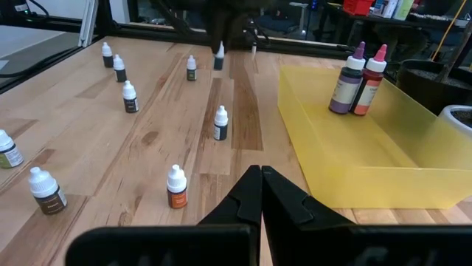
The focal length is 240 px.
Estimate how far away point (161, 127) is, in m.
0.350
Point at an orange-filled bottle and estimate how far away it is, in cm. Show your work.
Position in the image: (175, 179)
Opposite edges: (167, 186), (186, 186)
Apparent span = 186 - 167 = 19 px
True span ≈ 1.7 cm
Distance from the camera = focal length · true span / apparent span = 240 · 1.7 / 19 = 21.5 cm
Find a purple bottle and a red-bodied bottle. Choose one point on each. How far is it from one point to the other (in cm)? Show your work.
Purple bottle: pixel (349, 80), depth ≈ 39.9 cm
Red-bodied bottle: pixel (372, 73), depth ≈ 39.4 cm
Difference in the image plane ≈ 3.7 cm
Depth difference = 39.9 - 39.4 = 0.5 cm
Total distance = √(difference in the image plane² + depth difference²) = √(3.7² + 0.5²) = 3.7 cm
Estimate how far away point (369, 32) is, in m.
2.637
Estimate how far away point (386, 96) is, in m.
0.395
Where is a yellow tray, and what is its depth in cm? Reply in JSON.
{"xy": [386, 159], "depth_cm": 33.5}
